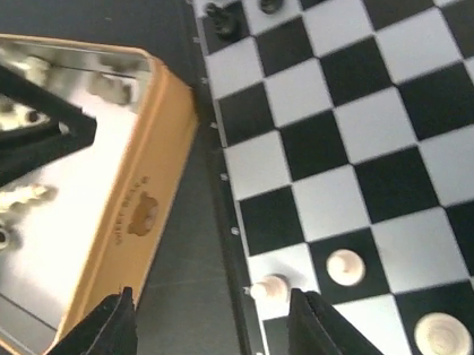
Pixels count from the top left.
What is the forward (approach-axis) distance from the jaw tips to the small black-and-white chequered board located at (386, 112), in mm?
137

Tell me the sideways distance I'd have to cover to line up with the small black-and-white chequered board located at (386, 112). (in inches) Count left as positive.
-3.4

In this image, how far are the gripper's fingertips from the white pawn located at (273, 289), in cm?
12.1

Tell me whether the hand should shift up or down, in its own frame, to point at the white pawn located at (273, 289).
down

